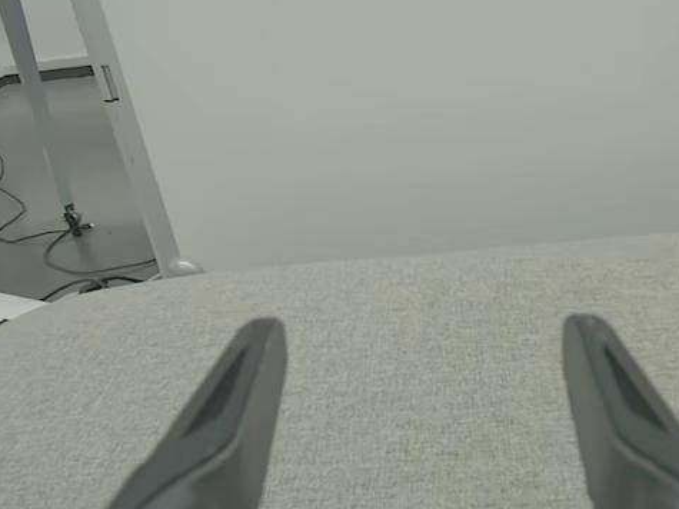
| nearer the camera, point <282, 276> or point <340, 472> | point <340, 472> |
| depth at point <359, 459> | 275mm |
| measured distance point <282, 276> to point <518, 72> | 263mm |
